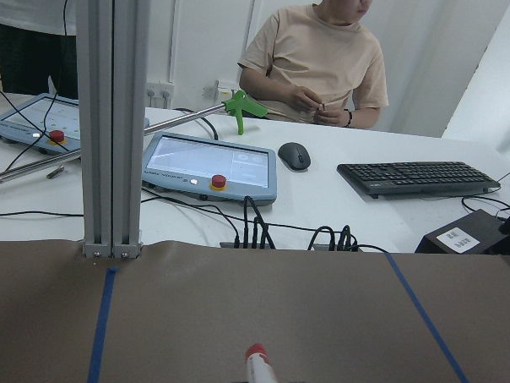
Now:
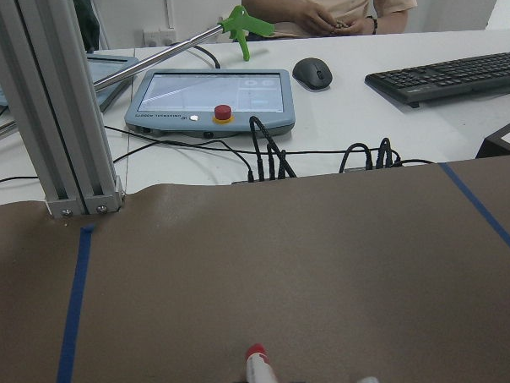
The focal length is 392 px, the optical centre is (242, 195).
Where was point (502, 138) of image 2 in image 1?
[437, 237]
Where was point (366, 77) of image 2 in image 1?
[338, 166]
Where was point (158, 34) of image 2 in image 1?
[157, 85]
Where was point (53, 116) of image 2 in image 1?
[111, 184]
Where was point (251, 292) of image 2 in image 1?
[235, 336]
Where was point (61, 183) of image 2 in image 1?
[99, 231]
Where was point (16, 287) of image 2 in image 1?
[55, 309]
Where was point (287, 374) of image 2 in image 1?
out of view
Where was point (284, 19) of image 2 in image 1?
[275, 99]
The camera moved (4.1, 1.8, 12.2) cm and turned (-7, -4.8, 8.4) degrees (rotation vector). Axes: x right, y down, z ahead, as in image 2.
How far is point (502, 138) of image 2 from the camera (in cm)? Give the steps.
Match in image 1: (437, 237)
Lens distortion: small
Without the rotation = (437, 237) rotated by (7, 4.8, -8.4) degrees = (480, 157)
Shift in x = 480 − 502 = -22 px
Pixels from centre = 480 − 242 = 238 px
Depth = (focal length × move right − pixels from centre × move ahead) ÷ shift = (392 × 4.1 − 238 × 12.2) ÷ (-22) = (1607.2 − 2903.6) ÷ (-22) = -1296.4 ÷ (-22) = 58.9 cm
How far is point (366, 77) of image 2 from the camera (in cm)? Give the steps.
Match in image 1: (338, 166)
Lens distortion: small
Without the rotation = (338, 166) rotated by (7, 4.8, -8.4) degrees = (367, 99)
Shift in y = 99 − 77 = 22 px
Pixels from centre = 99 − 195 = -96 px
Depth = (focal length × move down − pixels from centre × move ahead) ÷ shift = (392 × 1.8 − (-96) × 12.2) ÷ 22 = (705.6 − (-1171.2)) ÷ 22 = 1876.8 ÷ 22 = 85.3 cm
